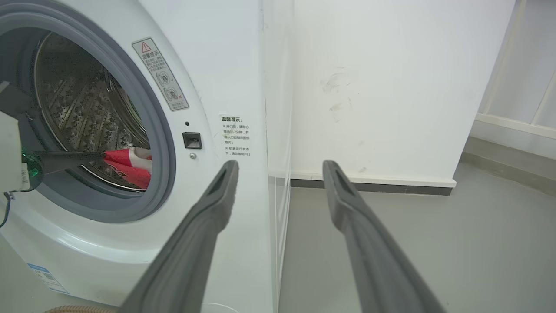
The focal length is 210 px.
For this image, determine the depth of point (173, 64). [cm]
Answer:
Around 23.5 centimeters.
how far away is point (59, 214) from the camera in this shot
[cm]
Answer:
Around 39.6 centimeters.
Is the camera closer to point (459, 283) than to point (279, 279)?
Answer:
Nope.
